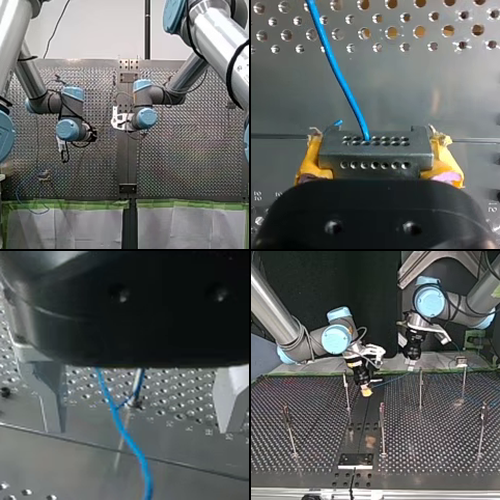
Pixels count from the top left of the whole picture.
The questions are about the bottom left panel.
Please verify whether the lens is less than 20 cm from the surface at column 243, row 469. (Y/N) N.
Between the surface at column 115, row 397 and the surface at column 248, row 416, what's the distance? A rough figure will do. 14 cm.
Figure out whether the surface at column 168, row 380 or the surface at column 136, row 431 is nearer the camera. The surface at column 136, row 431.
Is the surface at column 19, row 467 nearer to the camera than the surface at column 248, row 416, or the other way round? The surface at column 19, row 467.
Please tell me whether the surface at column 177, row 487 or the surface at column 115, row 397 is farther from the camera. The surface at column 115, row 397.
I want to know how far the surface at column 243, row 469 is from the surface at column 168, row 380. A rough figure will do. 14 cm.
